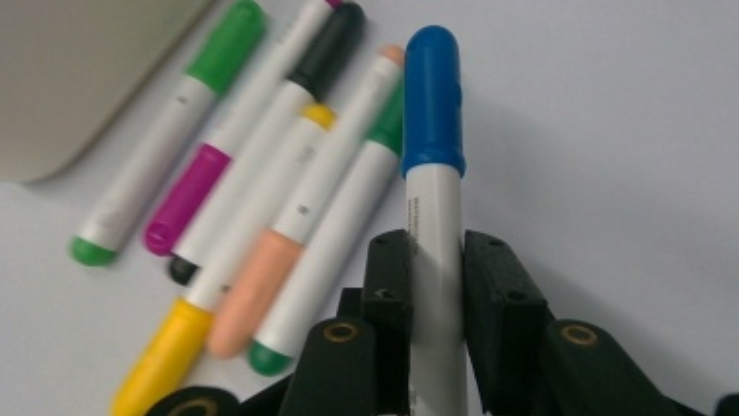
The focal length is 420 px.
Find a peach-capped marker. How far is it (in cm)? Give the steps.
Pixel: (279, 243)
Endpoints: (215, 356), (393, 45)
Span in pixels = sqrt((393 - 215)^2 + (356 - 45)^2) = 358 px
True span: about 13.5 cm
Distance = focal length * true span / span in pixels = 420 * 13.5 / 358 = 15.8 cm
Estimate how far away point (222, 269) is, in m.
0.15
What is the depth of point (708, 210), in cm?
14.0
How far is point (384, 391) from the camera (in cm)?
7.7
